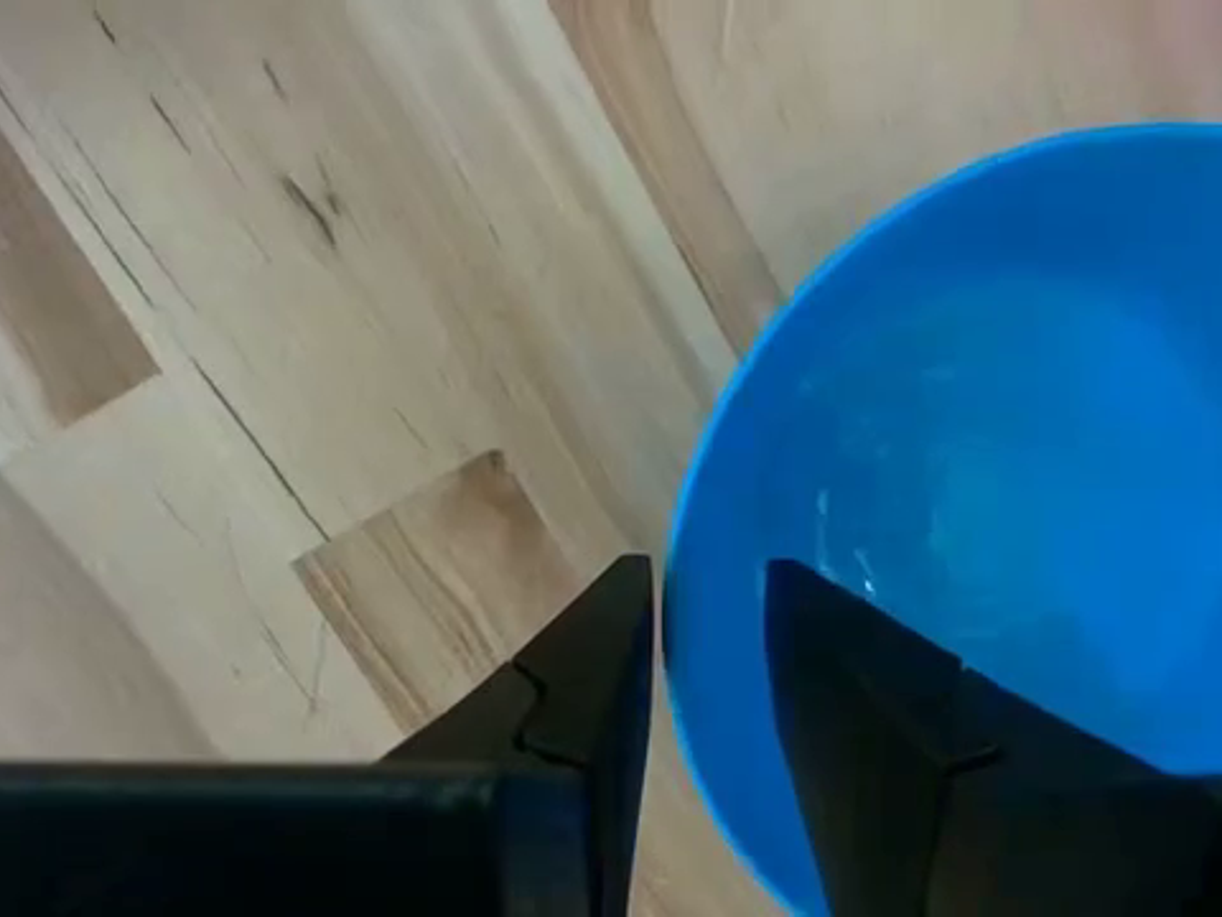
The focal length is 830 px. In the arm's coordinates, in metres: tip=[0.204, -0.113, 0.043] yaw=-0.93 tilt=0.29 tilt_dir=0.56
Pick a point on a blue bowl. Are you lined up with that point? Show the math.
Blue bowl: at (1080, 421)
Spot straight below the gripper: (689, 556)
Gap right in the image ≈ 0.068 m
Gap up in the image ≈ 0.024 m
Image right, in the arm's axes = (cos(yaw), sin(yaw)) = (cos(-0.93), sin(-0.93)) = (0.598, -0.802)
Image up, in the arm's axes = (-sin(yaw), cos(yaw)) = (0.802, 0.598)
Move = gap right × image right + gap up × image up = 0.068 × (0.598, -0.802) + 0.024 × (0.802, 0.598) = (0.060, -0.040) m
Goal = tip + move = (0.204, -0.113) + (0.060, -0.040) = (0.264, -0.153) m
Length of the move = √(0.060² + (-0.040)²) = 0.072 m
Lined up (within 0.02 m)? 0.072 ≥ 0.02, so no
